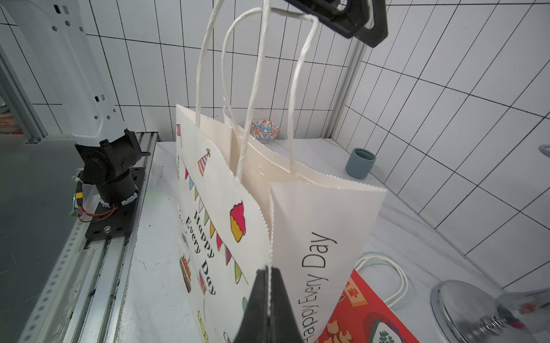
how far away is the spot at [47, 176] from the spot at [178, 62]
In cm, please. about 41.7 cm
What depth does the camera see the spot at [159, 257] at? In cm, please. about 34.3 cm
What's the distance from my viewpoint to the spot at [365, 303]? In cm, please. about 32.7 cm
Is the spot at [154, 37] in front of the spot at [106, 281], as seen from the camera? no
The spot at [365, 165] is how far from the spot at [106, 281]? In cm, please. about 66.3 cm
